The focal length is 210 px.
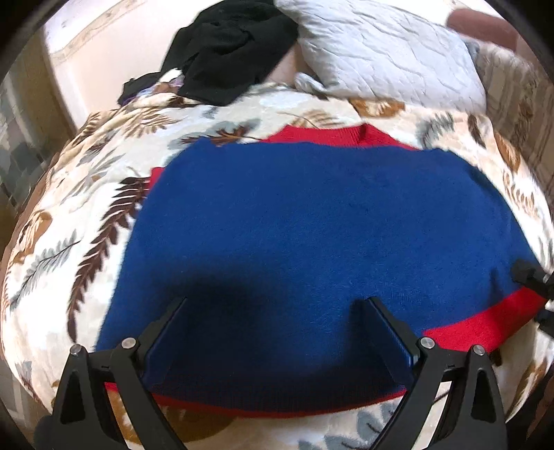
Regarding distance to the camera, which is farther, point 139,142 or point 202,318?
point 139,142

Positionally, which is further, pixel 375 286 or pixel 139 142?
pixel 139 142

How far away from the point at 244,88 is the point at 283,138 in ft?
0.96

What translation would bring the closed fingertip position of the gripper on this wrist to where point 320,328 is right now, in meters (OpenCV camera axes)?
(0.023, 0.013, -0.026)

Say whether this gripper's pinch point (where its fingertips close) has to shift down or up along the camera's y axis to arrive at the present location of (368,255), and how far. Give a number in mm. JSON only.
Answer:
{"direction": "up", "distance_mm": 24}

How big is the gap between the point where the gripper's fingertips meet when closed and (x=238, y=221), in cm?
5.7

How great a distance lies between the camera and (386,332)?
0.08 metres

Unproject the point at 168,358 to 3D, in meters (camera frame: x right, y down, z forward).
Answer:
(-0.048, 0.053, 0.074)

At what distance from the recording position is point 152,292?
11.9cm

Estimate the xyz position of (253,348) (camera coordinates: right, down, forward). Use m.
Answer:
(-0.012, 0.057, 0.101)

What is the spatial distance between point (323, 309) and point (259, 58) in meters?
0.55

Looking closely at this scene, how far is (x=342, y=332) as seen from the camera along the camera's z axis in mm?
102

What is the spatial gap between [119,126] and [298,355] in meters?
0.62

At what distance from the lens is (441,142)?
27.0 centimetres

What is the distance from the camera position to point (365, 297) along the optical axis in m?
0.11

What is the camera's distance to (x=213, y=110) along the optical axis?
358 mm

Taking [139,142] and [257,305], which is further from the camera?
[139,142]

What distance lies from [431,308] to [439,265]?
31mm

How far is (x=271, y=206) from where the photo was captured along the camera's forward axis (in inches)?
6.04

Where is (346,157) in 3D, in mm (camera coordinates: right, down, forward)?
(69, -81, 194)

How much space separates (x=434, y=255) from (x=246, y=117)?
34.1 centimetres

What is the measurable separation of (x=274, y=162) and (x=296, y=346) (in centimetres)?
15.4

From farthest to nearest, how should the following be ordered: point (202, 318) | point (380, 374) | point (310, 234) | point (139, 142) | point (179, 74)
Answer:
point (179, 74)
point (139, 142)
point (310, 234)
point (202, 318)
point (380, 374)

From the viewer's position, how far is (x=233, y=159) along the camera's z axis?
0.649 ft

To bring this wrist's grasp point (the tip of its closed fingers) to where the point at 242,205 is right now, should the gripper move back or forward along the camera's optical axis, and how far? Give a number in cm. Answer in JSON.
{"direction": "forward", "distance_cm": 2.6}

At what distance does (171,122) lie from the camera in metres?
0.35

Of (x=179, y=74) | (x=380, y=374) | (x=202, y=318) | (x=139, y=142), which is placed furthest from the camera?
(x=179, y=74)
